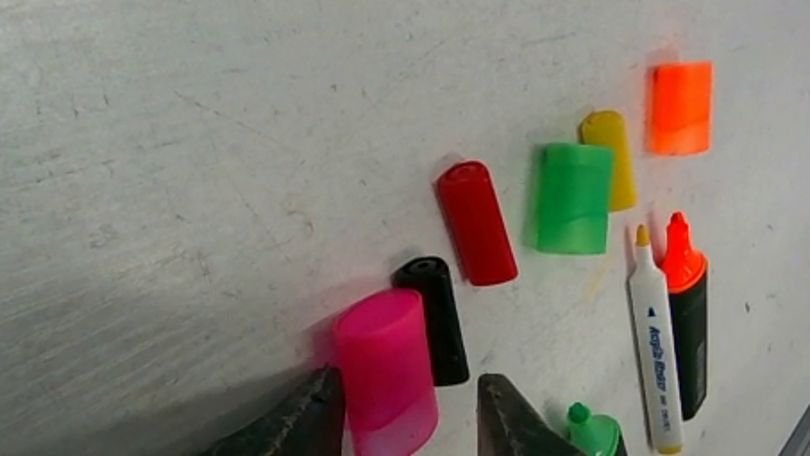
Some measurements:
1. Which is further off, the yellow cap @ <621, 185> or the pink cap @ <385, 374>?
yellow cap
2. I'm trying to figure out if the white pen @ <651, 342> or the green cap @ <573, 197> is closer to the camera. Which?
green cap
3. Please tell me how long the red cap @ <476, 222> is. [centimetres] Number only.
3.2
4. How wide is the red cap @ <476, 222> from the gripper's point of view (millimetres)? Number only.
13
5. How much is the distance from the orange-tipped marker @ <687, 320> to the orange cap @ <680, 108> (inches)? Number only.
3.2
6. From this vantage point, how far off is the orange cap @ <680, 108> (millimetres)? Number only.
239
